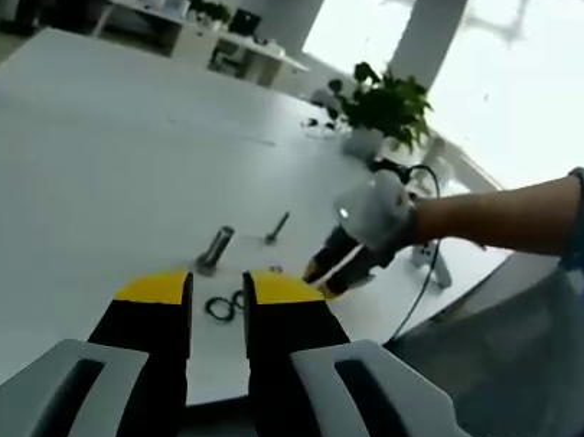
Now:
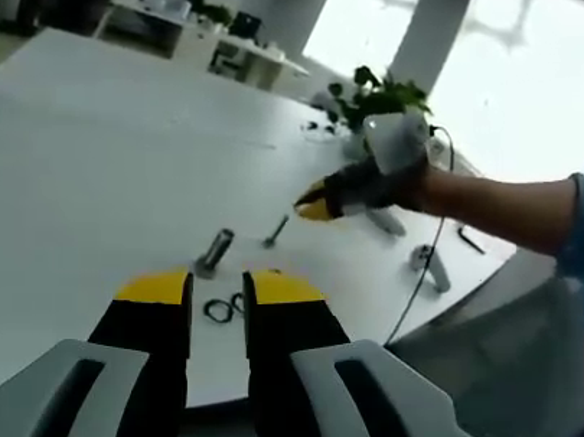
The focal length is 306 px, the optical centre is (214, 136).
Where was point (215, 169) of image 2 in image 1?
[215, 167]
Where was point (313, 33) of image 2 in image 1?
[312, 30]
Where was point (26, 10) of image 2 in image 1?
[25, 10]
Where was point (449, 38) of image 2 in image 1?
[448, 33]
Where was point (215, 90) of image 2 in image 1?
[214, 87]
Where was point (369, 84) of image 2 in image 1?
[369, 80]
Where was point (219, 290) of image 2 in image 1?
[220, 288]
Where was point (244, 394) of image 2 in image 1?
[244, 392]
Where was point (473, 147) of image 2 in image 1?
[474, 143]
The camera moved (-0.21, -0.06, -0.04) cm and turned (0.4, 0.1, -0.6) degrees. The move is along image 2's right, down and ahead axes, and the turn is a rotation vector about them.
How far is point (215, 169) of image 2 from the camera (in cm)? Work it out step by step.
In image 1: (215, 167)
Lens distortion: small
With the camera's turn undone = (215, 167) rotated by (-0.4, -0.1, 0.6) degrees = (214, 169)
Shift in x = 214 − 215 = -1 px, too small to triangulate
Depth ≈ 59.4 cm
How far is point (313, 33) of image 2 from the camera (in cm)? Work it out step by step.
In image 1: (312, 30)
Lens distortion: too large to triangulate
Depth ≈ 445.6 cm
